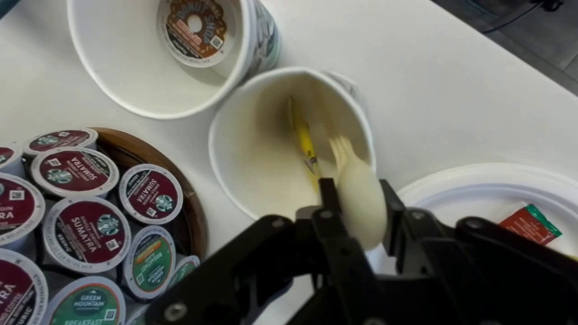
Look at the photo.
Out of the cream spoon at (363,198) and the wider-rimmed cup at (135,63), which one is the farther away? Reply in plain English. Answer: Probably the wider-rimmed cup.
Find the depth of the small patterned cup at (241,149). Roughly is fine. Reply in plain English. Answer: I'd estimate 0.19 meters.
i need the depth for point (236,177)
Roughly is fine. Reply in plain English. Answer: 0.18 meters.
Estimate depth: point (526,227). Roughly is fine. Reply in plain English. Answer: Its depth is about 0.26 meters.
